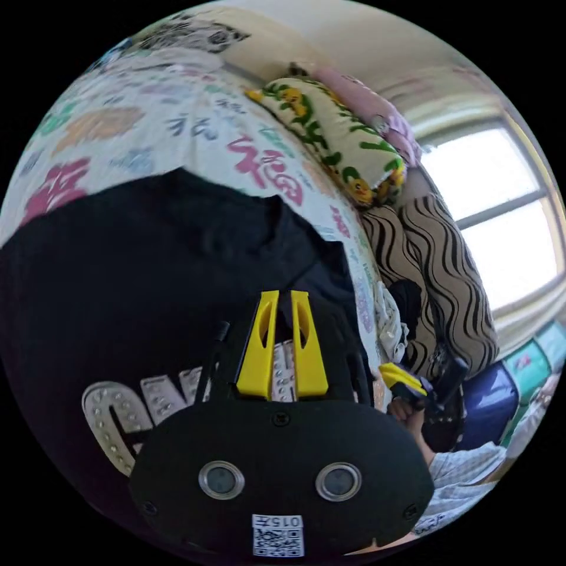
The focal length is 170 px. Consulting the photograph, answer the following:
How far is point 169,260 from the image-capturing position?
0.567 ft

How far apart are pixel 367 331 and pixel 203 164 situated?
683 millimetres

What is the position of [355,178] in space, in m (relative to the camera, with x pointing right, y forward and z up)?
(0.401, 0.763, 0.618)

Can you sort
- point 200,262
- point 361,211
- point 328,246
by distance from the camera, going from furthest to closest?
point 361,211, point 328,246, point 200,262

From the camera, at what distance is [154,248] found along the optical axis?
0.531ft

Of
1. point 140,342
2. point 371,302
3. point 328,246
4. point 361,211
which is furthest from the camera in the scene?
point 361,211

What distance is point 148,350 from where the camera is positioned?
13.5 cm

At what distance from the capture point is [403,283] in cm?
80.6

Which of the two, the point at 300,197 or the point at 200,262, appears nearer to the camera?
the point at 200,262

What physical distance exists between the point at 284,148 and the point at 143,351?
762 mm

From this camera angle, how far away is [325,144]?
28.83 inches

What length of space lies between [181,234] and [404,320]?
988 mm

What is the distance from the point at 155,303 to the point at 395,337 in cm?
80.7

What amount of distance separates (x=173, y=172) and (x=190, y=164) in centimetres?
5.9

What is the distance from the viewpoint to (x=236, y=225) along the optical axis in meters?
0.254

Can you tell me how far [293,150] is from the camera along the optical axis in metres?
0.595

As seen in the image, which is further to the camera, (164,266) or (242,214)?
(242,214)

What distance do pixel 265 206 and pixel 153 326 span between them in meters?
0.291

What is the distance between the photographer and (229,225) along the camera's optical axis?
24.3 cm

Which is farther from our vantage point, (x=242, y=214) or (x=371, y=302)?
(x=371, y=302)

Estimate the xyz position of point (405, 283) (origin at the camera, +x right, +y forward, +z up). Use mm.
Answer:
(703, 811, 32)

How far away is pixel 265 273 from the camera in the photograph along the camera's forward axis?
0.909ft

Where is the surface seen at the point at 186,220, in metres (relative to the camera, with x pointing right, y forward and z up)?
(-0.136, 0.195, 0.095)
